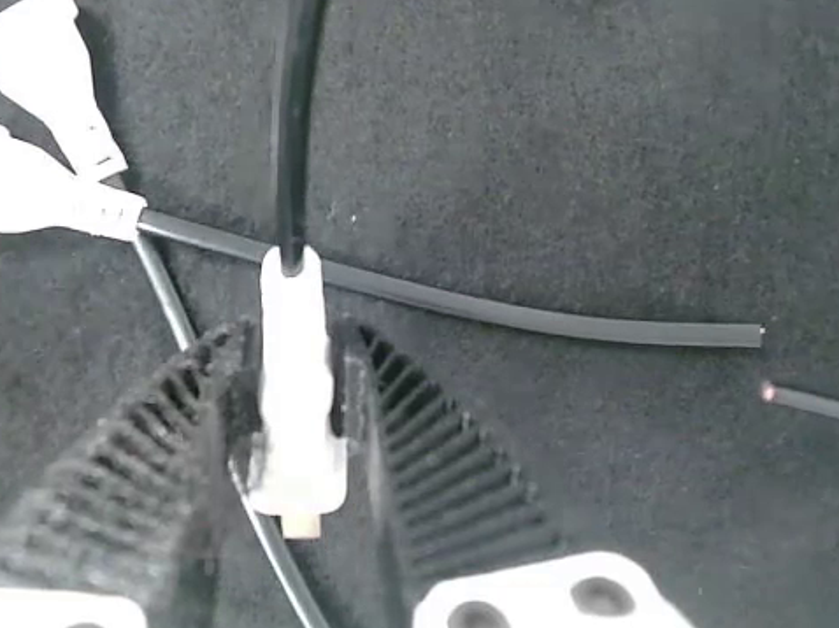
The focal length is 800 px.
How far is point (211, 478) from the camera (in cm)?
9.4
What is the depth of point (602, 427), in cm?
16.9
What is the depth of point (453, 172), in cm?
17.1
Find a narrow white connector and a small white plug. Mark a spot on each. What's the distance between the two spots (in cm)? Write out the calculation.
Narrow white connector: at (299, 469), depth ≈ 12.1 cm
Small white plug: at (6, 188), depth ≈ 17.0 cm
Difference in the image plane ≈ 8.0 cm
Depth difference = 17.0 - 12.1 = 4.9 cm
Total distance = √(difference in the image plane² + depth difference²) = √(8.0² + 4.9²) = 9.4 cm
